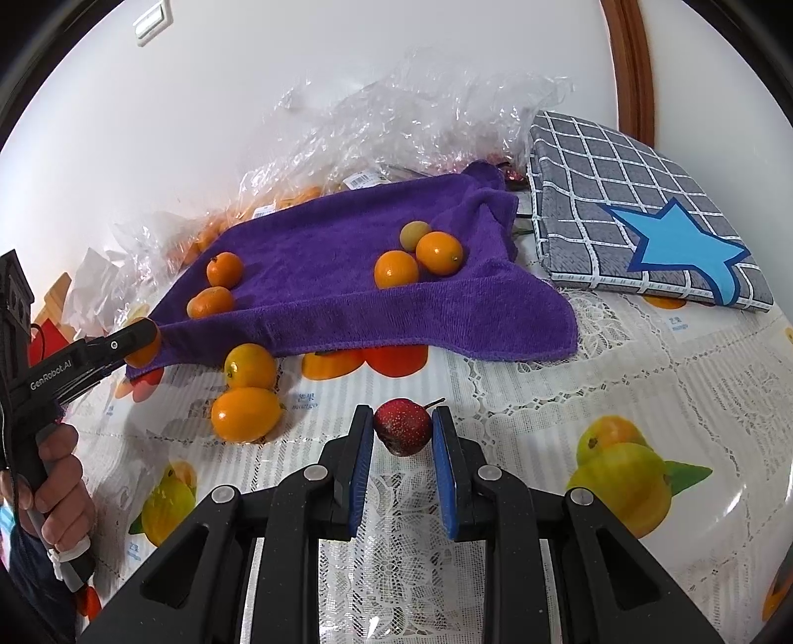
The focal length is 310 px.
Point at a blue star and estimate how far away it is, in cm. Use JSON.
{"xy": [645, 218], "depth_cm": 19.9}
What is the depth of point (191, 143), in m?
0.38
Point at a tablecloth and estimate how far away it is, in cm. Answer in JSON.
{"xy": [545, 397], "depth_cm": 13.9}
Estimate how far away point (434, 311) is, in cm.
16.1
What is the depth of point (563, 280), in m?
0.18
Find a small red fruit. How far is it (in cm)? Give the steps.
Pixel: (402, 426)
Endpoints: (387, 401), (420, 451)
Apparent size = √((420 - 387)² + (451 - 401)²) = 60 px
Physical size ≈ 2.4 cm
Distance from the camera = focal length × physical size / apparent size = 310 × 2.4 / 60 = 12.4 cm
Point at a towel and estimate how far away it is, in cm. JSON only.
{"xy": [347, 278], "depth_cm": 24.7}
